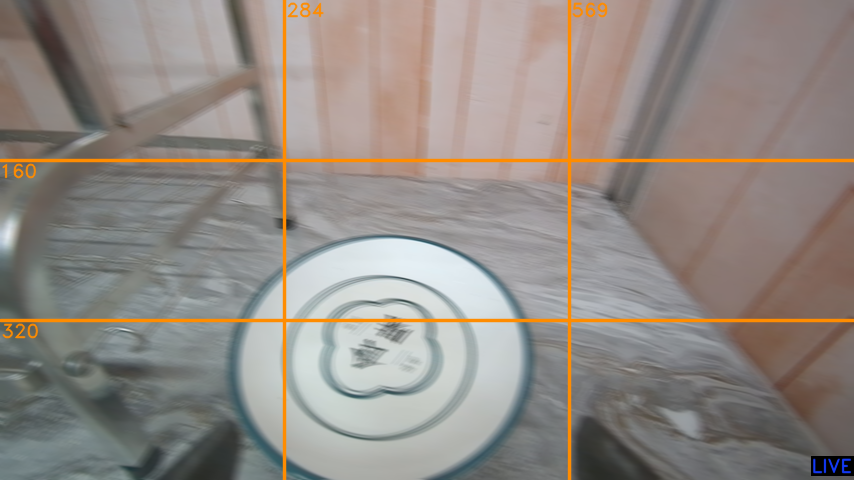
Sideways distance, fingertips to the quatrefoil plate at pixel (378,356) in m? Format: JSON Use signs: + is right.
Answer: {"right_m": -0.016}
